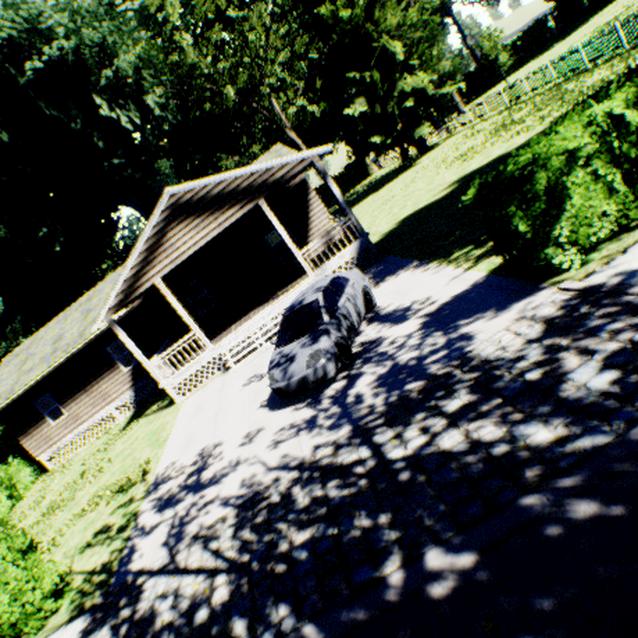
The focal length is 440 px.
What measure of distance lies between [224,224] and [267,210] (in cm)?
171

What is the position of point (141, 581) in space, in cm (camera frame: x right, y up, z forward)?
(-327, -483, 751)

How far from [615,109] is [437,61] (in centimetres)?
3328

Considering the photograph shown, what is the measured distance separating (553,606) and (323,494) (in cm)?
353

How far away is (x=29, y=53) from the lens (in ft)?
85.7

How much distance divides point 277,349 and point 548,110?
752 inches

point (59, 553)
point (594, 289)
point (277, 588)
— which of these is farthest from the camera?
point (59, 553)

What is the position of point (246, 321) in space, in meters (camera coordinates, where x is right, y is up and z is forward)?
(-3.09, -0.17, 18.37)

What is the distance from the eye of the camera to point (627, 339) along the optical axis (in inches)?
233

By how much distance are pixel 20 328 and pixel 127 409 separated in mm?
18130

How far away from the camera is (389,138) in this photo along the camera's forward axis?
1478 inches

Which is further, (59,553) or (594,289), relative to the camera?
(59,553)

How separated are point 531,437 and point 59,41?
33.0 metres

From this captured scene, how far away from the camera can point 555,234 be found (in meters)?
7.87

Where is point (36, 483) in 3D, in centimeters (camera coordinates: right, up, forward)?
(-1565, -910, 2245)

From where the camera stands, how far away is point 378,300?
44.2 feet

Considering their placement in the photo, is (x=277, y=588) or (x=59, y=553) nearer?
(x=277, y=588)

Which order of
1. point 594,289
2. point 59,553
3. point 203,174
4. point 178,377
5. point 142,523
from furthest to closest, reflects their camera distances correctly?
point 203,174 → point 178,377 → point 59,553 → point 142,523 → point 594,289

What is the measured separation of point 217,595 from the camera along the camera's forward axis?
19.4ft

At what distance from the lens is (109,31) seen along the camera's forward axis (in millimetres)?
27482

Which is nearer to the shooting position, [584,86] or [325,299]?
[325,299]

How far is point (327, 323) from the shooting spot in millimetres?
10595

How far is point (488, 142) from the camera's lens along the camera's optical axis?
25702mm
